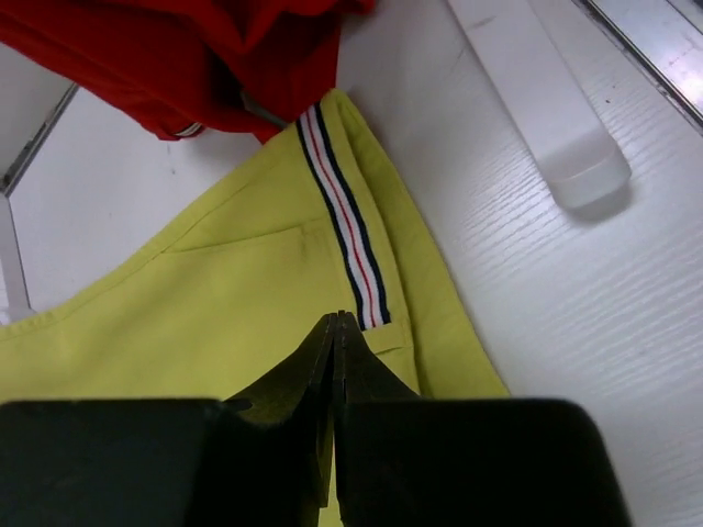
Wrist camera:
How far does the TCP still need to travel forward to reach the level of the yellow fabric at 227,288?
10.4cm
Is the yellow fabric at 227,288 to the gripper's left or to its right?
left
